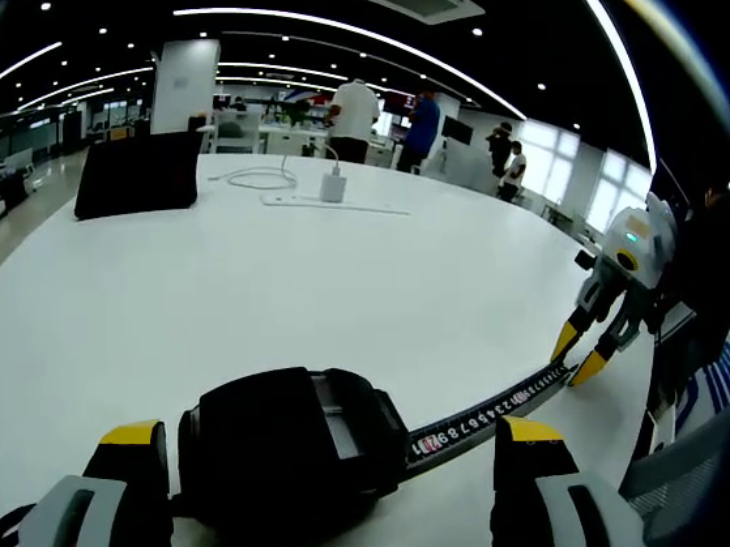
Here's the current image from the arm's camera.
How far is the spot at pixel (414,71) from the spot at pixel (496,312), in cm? 608.0 centimeters.
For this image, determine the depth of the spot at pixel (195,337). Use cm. 17.2 centimeters.
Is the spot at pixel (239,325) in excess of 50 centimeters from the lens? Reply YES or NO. NO.
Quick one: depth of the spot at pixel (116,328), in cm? 15.0 centimeters.
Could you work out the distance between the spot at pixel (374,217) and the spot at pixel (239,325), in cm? 35.4 centimeters.
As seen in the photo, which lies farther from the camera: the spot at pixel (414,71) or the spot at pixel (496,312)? The spot at pixel (414,71).
